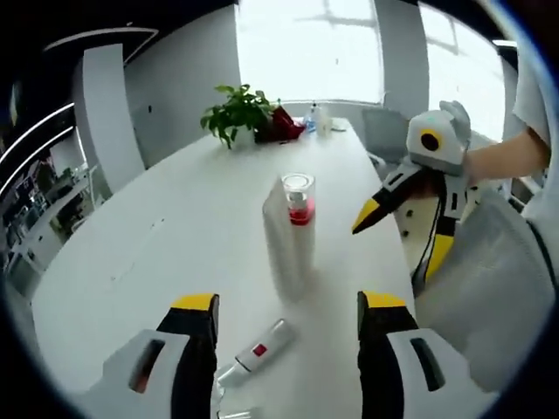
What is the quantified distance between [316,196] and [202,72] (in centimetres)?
261.9

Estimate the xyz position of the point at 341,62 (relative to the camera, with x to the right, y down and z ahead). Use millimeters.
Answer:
(698, -1761, 1612)

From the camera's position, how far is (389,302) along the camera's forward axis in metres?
0.079

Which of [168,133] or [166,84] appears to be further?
[168,133]

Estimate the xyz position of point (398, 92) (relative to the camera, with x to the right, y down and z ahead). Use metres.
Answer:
(1.411, -1.442, 1.599)

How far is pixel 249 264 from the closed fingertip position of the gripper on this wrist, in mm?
207

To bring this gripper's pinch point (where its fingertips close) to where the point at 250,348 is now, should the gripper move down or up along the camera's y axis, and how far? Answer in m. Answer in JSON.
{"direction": "down", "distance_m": 0.115}

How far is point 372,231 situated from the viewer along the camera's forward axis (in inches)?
13.97

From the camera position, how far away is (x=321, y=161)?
26.99 inches

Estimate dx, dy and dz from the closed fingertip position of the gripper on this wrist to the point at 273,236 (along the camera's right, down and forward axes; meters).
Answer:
(-0.005, -0.030, 0.022)

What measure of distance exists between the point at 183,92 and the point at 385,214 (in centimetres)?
299.4

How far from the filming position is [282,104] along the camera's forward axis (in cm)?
208.4

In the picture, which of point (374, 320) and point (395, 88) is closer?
point (374, 320)

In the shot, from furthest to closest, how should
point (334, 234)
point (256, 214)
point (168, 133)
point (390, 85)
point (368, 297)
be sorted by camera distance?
point (168, 133), point (390, 85), point (256, 214), point (334, 234), point (368, 297)

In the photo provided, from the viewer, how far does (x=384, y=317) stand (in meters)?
0.068

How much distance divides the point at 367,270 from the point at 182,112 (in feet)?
9.956

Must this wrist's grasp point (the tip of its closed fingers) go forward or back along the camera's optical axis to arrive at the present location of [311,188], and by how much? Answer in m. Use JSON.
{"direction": "forward", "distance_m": 0.077}

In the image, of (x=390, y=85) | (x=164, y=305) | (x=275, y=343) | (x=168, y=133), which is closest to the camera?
(x=275, y=343)

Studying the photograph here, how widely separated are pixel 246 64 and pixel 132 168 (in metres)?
2.181

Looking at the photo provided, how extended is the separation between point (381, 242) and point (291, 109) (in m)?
2.227

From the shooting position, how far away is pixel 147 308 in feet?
0.756

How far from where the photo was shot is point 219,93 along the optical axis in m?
2.046

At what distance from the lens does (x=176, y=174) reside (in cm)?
73.4

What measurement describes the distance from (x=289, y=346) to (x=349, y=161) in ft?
2.149

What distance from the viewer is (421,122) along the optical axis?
0.141 m

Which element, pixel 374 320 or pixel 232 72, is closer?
pixel 374 320

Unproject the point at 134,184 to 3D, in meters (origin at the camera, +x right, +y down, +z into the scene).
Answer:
(-0.779, -0.132, 0.735)
